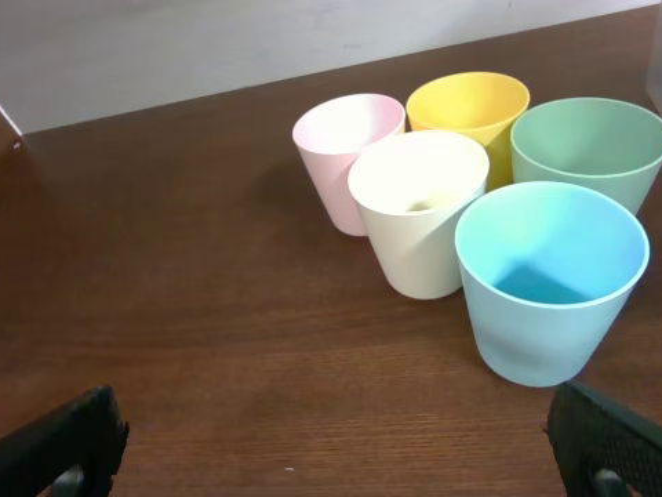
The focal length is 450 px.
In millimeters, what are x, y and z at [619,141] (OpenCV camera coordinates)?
(167, -62, 253)

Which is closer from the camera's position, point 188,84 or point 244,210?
point 244,210

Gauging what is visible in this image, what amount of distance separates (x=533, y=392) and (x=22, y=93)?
2.451 feet

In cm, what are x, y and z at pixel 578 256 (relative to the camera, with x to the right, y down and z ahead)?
(12.5, 0.4, 22.2)

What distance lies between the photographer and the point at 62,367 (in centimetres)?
31.9

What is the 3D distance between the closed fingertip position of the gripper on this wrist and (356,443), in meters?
0.152

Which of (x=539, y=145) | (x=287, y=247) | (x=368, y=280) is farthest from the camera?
(x=287, y=247)

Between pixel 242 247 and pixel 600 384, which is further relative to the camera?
pixel 242 247

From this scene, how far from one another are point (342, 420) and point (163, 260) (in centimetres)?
22.0

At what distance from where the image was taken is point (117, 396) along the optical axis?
0.950ft

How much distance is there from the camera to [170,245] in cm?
39.3

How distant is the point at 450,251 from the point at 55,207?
0.444 metres

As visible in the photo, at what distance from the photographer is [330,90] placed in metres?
0.543

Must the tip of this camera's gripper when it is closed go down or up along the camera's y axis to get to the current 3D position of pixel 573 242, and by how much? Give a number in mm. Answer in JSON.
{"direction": "up", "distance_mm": 37}

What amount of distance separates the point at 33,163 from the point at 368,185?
1.743 feet

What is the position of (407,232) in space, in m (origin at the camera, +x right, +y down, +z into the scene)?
(0.040, -0.008, 0.235)

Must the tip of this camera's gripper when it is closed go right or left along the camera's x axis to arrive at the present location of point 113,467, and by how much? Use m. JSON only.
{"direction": "left", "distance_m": 0.047}

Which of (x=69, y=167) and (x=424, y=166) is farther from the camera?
(x=69, y=167)

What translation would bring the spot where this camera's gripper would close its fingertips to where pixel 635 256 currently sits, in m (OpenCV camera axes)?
(0.124, -0.031, 0.085)

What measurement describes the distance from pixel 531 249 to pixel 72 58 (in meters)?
0.639

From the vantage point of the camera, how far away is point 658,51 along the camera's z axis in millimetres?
343

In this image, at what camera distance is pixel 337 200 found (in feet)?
1.044

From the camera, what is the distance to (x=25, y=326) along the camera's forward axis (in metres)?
0.362

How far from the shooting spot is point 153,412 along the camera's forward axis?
10.79 inches

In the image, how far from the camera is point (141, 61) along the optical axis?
1.977 feet

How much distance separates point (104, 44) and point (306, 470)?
0.598m

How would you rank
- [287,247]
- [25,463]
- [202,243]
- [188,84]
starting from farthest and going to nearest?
[188,84]
[202,243]
[287,247]
[25,463]
